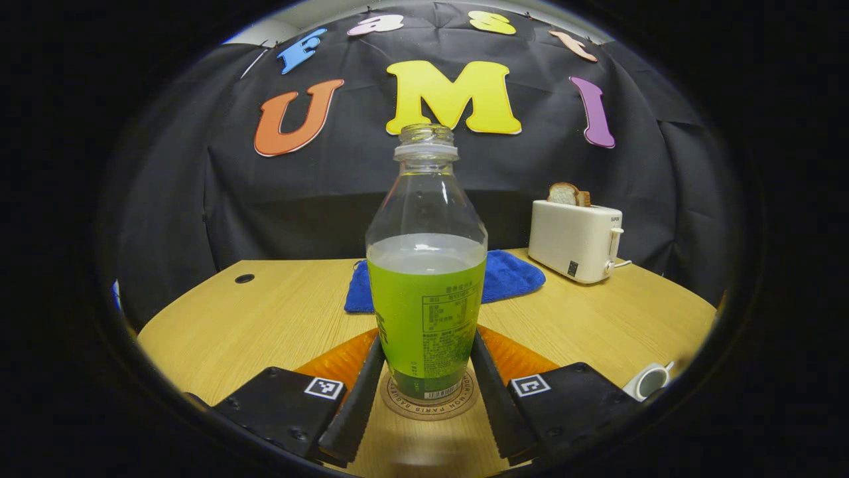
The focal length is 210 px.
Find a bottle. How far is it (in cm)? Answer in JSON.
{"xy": [426, 234], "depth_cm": 8.8}
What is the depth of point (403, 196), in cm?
9.3
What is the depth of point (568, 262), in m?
0.314
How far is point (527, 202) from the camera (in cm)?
46.8
